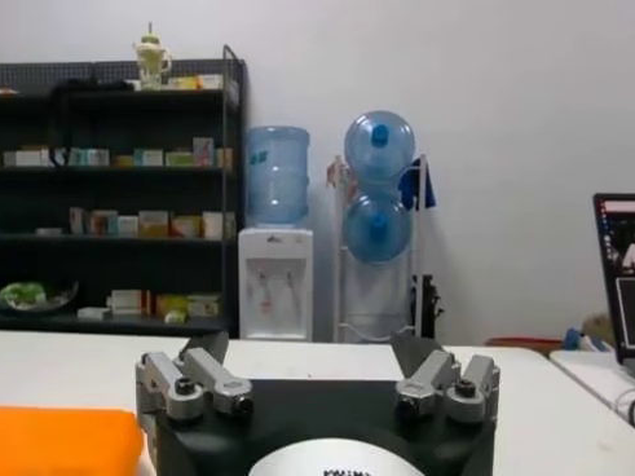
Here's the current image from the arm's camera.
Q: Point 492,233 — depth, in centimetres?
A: 201.2cm
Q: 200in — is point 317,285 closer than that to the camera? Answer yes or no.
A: yes
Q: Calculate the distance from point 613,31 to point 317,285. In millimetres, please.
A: 1683mm
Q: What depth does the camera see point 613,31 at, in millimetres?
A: 1906mm
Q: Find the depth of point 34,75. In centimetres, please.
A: 199.8cm
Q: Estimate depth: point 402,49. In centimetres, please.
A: 193.9cm
